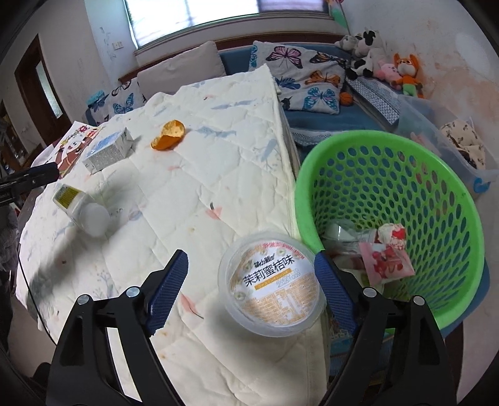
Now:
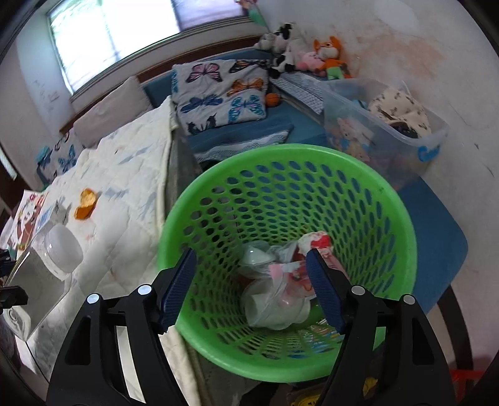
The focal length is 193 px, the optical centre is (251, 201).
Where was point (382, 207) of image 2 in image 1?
[461, 209]
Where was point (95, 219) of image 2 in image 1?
[182, 152]
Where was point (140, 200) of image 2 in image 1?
[254, 143]
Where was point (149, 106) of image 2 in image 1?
[223, 74]
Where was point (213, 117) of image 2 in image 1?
[288, 100]
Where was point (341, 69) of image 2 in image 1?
[416, 88]
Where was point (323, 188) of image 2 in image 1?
[415, 183]
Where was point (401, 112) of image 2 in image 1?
[466, 143]
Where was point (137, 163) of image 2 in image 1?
[241, 112]
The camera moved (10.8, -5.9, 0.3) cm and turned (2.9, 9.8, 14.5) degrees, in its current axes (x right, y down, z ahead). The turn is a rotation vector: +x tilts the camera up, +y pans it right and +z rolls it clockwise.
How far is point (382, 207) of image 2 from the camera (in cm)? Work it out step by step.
Match in image 1: (461, 209)
Lens distortion: too large to triangulate
Depth ≈ 18.8 cm
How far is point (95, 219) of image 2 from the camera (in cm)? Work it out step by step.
Match in image 1: (182, 152)
Lens distortion: too large to triangulate
Depth ≈ 25.2 cm
